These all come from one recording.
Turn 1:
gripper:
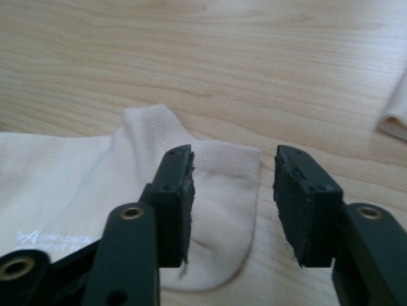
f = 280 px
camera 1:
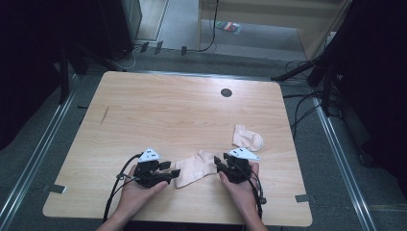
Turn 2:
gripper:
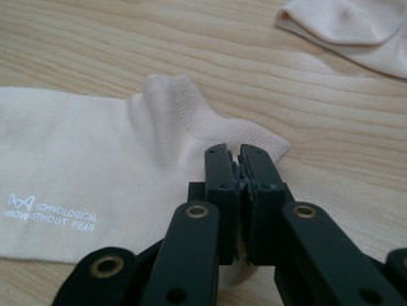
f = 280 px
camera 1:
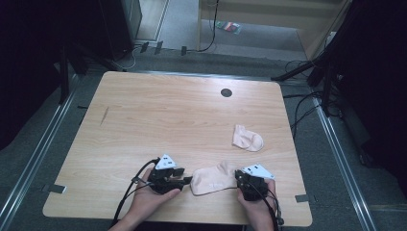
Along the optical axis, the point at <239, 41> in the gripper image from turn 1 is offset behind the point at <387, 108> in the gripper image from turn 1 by 6.0 cm.
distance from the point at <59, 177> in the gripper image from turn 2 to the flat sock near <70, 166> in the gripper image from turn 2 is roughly 0.7 cm
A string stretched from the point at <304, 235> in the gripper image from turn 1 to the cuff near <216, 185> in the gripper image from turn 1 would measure 6.9 cm.
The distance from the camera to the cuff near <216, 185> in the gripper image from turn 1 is 13.9 cm.
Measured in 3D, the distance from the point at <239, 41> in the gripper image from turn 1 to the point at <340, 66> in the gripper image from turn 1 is 7.2 cm.
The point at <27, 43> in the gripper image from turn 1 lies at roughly 25.2 cm from the camera.
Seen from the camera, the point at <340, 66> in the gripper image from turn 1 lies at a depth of 16.8 cm.
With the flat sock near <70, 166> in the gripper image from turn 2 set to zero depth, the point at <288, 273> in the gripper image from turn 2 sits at -6.6 cm.
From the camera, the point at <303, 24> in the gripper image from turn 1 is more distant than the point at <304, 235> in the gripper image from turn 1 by 12.4 cm.
